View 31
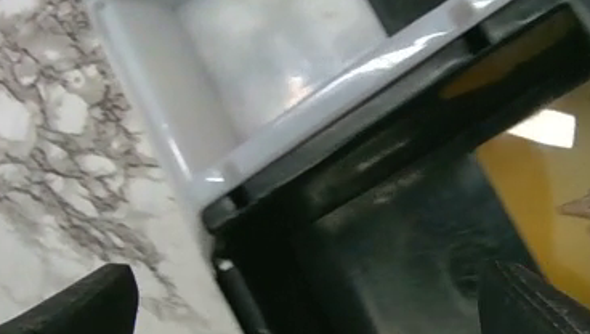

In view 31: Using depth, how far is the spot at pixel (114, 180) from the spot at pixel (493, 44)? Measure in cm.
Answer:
22.3 cm
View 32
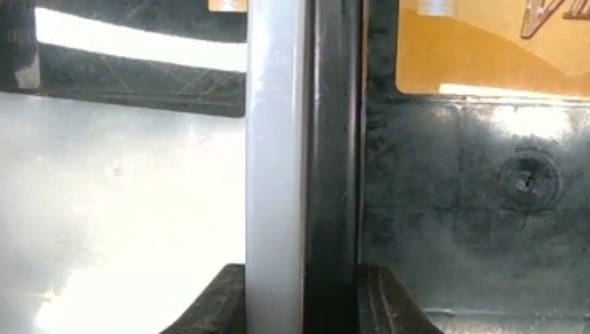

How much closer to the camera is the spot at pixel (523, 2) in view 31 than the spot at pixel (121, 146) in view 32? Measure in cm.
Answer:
4.3 cm
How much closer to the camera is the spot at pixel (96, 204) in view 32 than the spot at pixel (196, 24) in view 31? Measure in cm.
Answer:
9.6 cm
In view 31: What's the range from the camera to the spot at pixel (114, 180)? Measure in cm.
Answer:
35.5 cm
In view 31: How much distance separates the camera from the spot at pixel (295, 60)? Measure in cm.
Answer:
30.4 cm
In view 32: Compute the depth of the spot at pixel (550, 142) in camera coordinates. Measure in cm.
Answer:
20.7 cm
